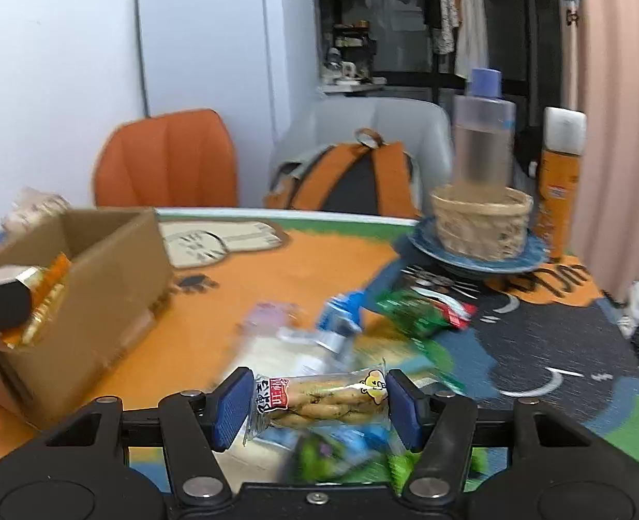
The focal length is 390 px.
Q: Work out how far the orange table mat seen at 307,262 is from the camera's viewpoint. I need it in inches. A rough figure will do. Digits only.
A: 18
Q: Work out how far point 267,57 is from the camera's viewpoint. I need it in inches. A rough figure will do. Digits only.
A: 42
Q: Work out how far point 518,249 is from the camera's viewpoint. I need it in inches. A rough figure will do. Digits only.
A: 15
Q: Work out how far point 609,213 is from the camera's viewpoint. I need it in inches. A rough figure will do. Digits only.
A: 53
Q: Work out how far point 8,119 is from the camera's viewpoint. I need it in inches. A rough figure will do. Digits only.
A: 29
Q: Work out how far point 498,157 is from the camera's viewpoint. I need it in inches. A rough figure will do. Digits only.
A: 14
